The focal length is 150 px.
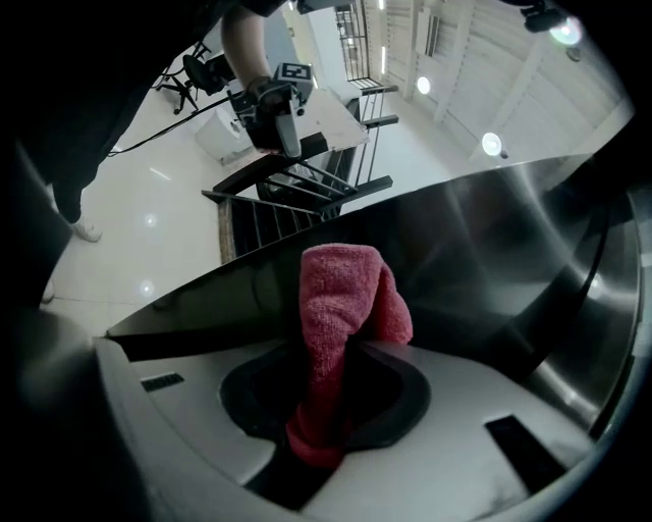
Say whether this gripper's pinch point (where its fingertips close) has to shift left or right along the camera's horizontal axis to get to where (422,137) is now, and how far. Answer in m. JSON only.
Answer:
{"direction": "right", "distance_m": 2.842}

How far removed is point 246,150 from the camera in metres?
1.630

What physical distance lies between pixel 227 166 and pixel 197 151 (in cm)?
46.9

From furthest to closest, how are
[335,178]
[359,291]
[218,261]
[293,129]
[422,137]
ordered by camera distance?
[422,137]
[335,178]
[218,261]
[293,129]
[359,291]

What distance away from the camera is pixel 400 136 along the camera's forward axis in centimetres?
350.3

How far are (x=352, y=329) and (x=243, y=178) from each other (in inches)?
65.09

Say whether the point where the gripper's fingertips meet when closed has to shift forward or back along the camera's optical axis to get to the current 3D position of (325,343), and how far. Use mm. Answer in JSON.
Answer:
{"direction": "back", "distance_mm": 22}

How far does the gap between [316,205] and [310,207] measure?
0.103 meters

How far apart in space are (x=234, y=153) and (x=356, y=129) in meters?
1.511

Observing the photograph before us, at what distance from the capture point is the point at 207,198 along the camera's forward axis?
1242 millimetres

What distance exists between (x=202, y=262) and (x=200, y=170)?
1.014 m

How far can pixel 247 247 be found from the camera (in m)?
1.436

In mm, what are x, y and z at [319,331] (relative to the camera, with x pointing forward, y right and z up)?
(85, -4, -46)

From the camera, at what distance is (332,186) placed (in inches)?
93.39

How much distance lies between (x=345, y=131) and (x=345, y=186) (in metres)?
0.717

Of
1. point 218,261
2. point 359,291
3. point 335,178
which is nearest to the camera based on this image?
point 359,291

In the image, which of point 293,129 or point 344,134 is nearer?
point 293,129

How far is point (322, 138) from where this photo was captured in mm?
1175

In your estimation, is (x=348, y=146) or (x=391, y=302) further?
(x=348, y=146)

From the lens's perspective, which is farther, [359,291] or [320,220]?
[320,220]

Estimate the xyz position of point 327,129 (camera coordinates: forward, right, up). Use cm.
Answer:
(149.1, 1.8, 144.7)

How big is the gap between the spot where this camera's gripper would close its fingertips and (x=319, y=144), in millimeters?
1522

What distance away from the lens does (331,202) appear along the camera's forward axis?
7.426 feet

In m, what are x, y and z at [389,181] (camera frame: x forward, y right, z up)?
(2.127, 0.977, 1.118)

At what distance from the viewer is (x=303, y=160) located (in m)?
1.338

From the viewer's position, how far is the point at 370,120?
2.460 meters

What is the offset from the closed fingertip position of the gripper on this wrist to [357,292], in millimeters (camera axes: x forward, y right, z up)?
(-12, 27, 29)
